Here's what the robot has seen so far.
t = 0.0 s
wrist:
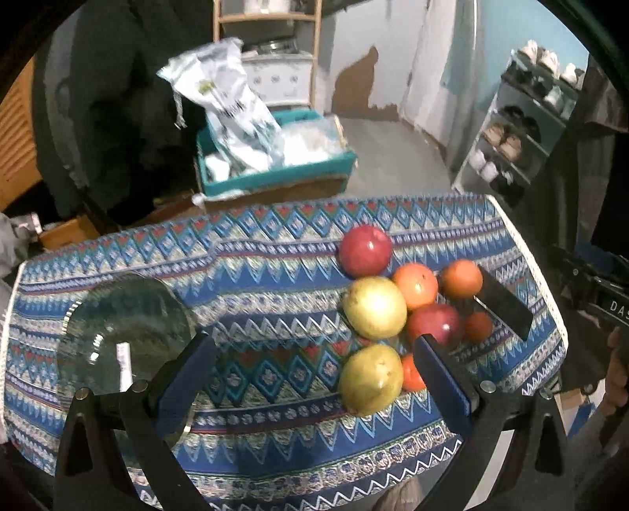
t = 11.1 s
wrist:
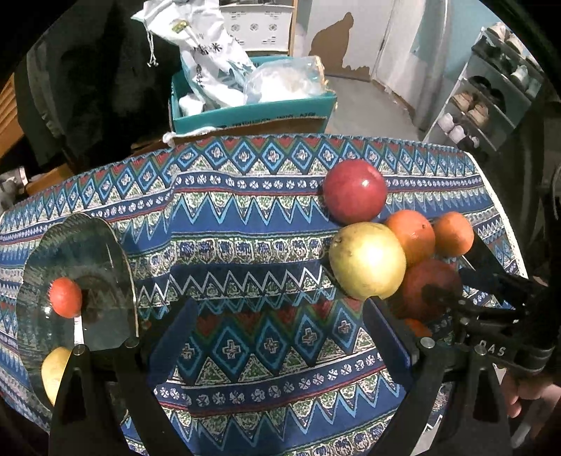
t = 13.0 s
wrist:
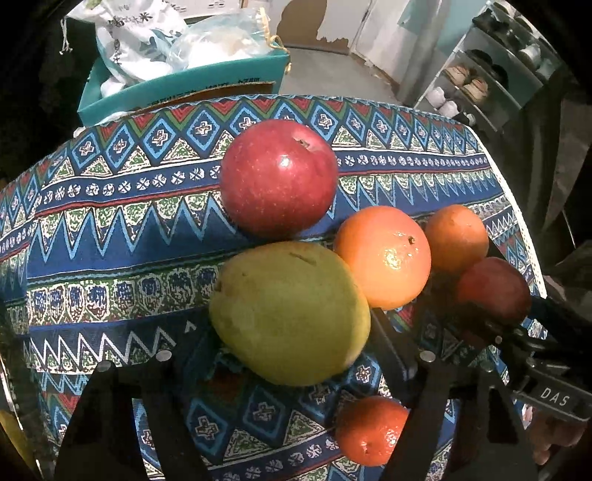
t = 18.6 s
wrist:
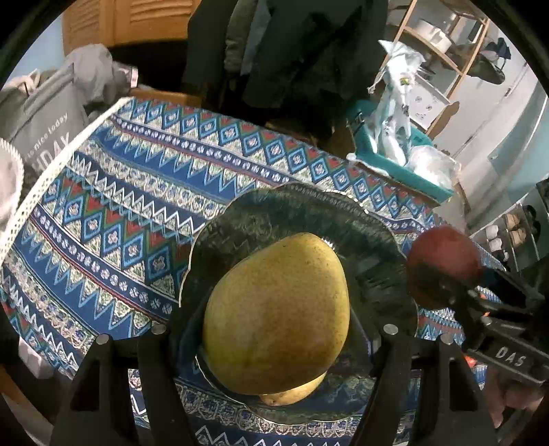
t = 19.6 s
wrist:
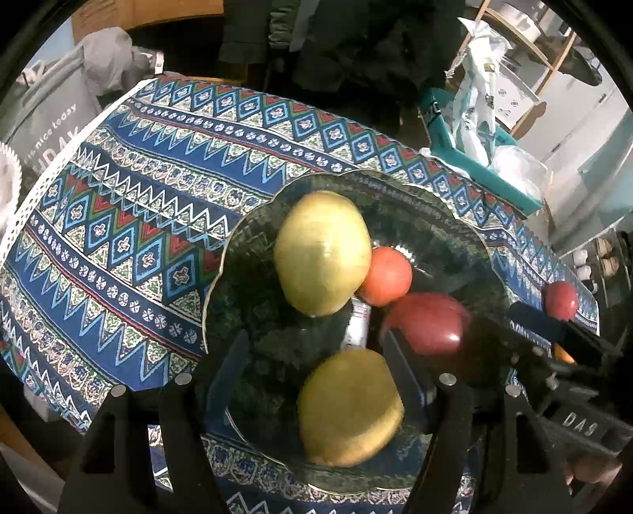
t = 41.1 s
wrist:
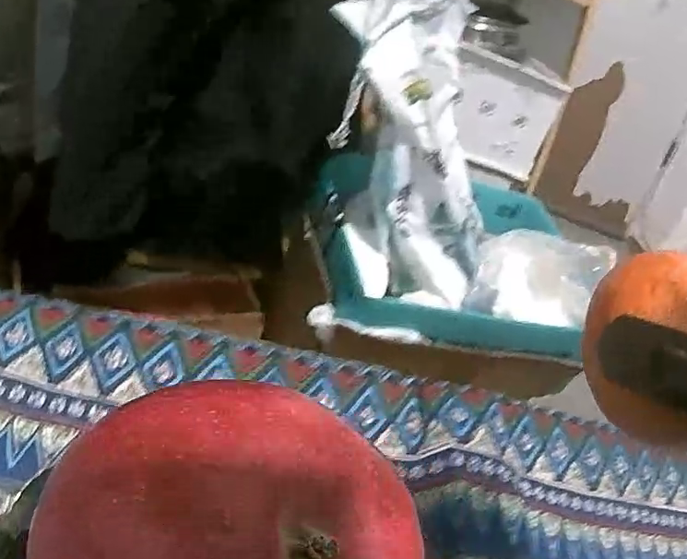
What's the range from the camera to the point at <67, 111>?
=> 459 millimeters
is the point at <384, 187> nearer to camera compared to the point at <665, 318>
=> no
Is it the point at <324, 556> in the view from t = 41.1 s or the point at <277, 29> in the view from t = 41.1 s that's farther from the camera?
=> the point at <277, 29> in the view from t = 41.1 s
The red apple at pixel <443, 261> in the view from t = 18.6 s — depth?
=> 101 millimeters
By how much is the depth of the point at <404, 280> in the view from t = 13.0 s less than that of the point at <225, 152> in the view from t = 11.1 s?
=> 129 millimeters
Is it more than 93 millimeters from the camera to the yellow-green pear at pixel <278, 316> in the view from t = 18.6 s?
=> no
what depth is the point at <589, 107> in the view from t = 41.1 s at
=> 1641 millimeters
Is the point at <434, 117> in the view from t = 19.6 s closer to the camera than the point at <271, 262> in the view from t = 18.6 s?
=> no
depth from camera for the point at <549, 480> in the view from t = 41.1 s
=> 395 millimeters
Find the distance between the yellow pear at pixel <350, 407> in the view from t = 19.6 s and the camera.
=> 116 millimeters
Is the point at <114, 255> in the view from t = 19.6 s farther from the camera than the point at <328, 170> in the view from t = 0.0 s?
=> no
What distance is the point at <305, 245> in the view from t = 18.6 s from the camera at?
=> 90 millimeters
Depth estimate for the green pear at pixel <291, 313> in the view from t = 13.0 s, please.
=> 77 millimeters
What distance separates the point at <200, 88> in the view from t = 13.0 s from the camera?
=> 259 millimeters
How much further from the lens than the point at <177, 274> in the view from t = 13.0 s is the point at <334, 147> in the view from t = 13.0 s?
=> 63 millimeters
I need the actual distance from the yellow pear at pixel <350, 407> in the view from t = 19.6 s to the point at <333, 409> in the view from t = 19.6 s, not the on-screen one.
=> 9 millimeters
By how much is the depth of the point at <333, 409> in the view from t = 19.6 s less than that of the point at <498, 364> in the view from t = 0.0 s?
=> 141 millimeters
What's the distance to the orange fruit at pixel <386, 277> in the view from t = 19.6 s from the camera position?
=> 170 millimeters
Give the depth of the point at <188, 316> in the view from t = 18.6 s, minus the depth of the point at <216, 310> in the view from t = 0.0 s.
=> -181 millimeters
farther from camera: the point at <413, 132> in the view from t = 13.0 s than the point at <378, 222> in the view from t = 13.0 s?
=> yes
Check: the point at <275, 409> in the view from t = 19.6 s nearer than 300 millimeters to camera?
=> yes
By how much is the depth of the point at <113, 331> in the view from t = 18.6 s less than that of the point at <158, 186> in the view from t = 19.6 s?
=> 47 millimeters
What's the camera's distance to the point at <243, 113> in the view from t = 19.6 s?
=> 234 millimeters
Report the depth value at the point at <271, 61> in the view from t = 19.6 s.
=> 370 millimeters
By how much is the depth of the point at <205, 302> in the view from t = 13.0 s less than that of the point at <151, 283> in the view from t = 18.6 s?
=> 65 millimeters
